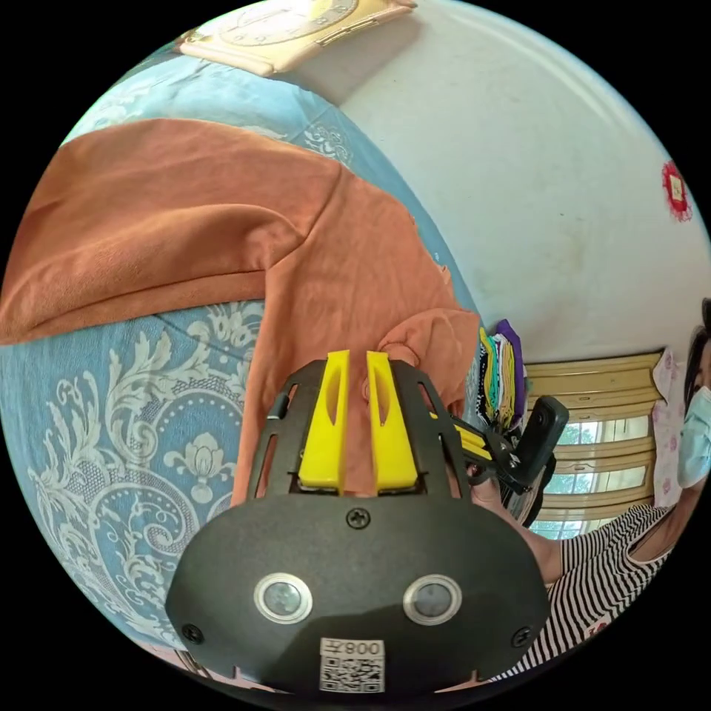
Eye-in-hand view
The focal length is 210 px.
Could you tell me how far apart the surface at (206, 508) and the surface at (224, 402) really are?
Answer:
111 mm.
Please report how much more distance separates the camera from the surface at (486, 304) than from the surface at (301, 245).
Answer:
802 mm.
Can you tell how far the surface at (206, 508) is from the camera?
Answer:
138 mm.
